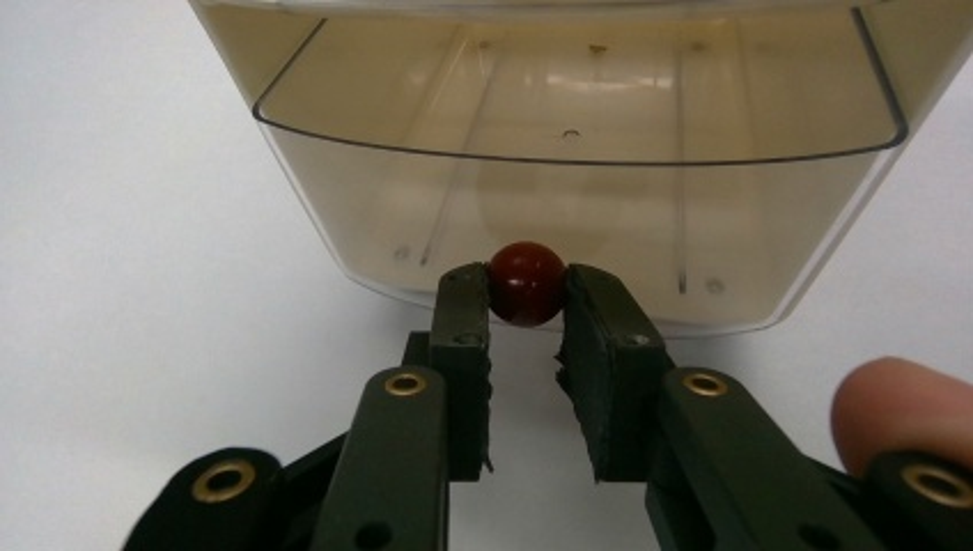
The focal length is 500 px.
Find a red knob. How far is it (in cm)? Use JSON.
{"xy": [524, 281], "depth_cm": 9.7}
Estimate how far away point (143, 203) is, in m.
0.224
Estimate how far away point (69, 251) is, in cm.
21.2
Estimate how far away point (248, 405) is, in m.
0.159
